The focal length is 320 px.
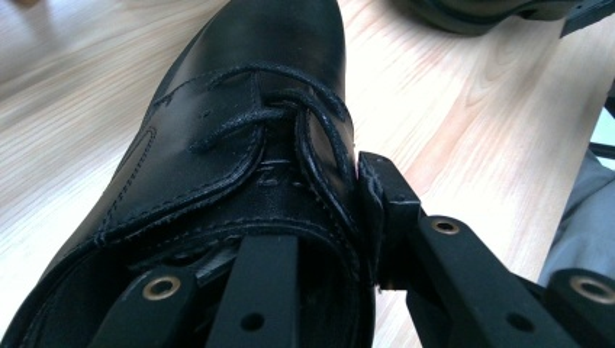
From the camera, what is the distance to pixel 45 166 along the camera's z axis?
16.4cm

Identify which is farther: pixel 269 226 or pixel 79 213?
pixel 79 213

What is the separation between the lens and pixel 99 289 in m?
0.071

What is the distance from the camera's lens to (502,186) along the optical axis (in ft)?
0.868

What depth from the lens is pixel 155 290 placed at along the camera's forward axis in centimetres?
5.9

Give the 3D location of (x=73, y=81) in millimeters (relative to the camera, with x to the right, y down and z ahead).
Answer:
(-136, -53, 180)

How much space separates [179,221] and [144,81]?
0.511 ft

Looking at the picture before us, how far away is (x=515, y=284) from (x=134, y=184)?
0.277ft

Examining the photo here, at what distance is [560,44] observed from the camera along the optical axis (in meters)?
0.363

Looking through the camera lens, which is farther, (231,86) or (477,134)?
(477,134)

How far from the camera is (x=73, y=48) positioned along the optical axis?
0.610ft

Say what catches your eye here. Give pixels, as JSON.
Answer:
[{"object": "laces", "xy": [251, 118]}]

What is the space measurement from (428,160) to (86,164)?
0.229 meters

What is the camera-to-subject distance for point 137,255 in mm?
71

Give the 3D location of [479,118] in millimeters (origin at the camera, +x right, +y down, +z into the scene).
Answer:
(154, -50, 281)

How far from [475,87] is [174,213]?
0.301 m

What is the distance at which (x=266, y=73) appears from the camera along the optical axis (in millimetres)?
101

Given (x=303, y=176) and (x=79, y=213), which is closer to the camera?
(x=303, y=176)
